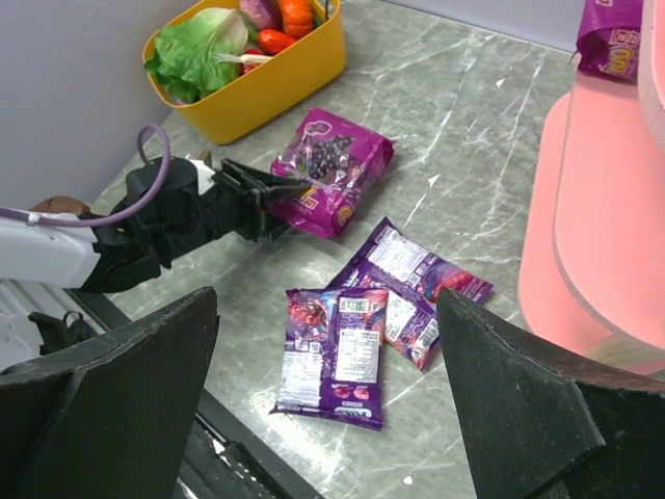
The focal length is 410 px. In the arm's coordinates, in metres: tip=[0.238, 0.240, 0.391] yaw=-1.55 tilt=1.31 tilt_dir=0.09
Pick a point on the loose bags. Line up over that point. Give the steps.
Loose bags: at (327, 301)
Where the gripper would land: (415, 391)
Error right in the picture ≈ -0.099 m
Error up in the picture ≈ 0.105 m
Picture right, in the arm's axes = (cos(yaw), sin(yaw)) = (cos(-1.55), sin(-1.55)) = (0.021, -1.000)
Picture up, in the arm's axes = (-sin(yaw), cos(yaw)) = (1.000, 0.021)
Move = error right · picture right + error up · picture up = -0.099 · (0.021, -1.000) + 0.105 · (1.000, 0.021) = (0.103, 0.101) m
Target = tip + move = (0.238, 0.240) + (0.103, 0.101) = (0.341, 0.341) m
Length of the move = √(0.103² + 0.101²) = 0.144 m
Lined up to begin with (within 0.02 m)? 0.144 ≥ 0.02, so no
